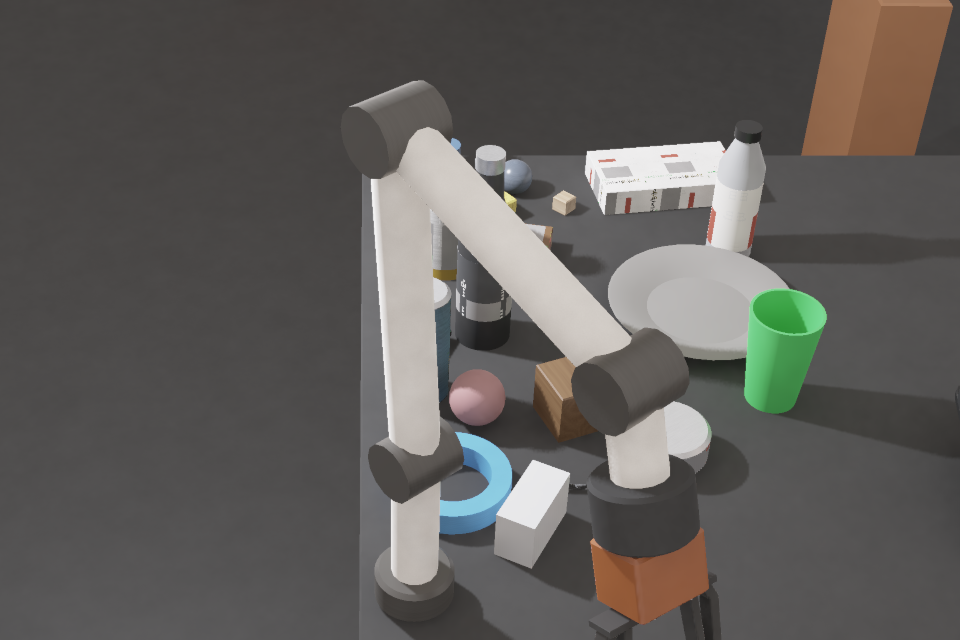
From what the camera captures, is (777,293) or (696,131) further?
(696,131)

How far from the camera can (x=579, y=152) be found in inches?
127.74

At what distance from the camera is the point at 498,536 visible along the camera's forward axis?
1.337 metres

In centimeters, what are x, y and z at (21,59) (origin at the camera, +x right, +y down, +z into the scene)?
(-108.5, -61.7, 347.7)

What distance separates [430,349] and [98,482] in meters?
1.416

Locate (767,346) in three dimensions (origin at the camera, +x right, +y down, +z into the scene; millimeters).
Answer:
(286, 26, 1462)

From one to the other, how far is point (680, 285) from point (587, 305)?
71.8cm

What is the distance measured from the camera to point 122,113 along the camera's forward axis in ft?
10.835

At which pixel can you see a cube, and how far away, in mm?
(564, 203), 1778 mm

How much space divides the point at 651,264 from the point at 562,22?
7.043ft

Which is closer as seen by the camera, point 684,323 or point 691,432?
point 691,432

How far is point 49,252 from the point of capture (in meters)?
2.884

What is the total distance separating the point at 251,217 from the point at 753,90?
126.4cm

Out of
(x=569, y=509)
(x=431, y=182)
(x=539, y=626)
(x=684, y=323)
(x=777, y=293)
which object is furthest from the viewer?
(x=684, y=323)

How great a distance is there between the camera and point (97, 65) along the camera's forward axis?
11.378 ft

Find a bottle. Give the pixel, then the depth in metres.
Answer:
[738,191], 1.664 metres

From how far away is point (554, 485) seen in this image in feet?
4.439

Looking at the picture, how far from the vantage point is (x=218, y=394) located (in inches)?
101.43

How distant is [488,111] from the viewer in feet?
11.052
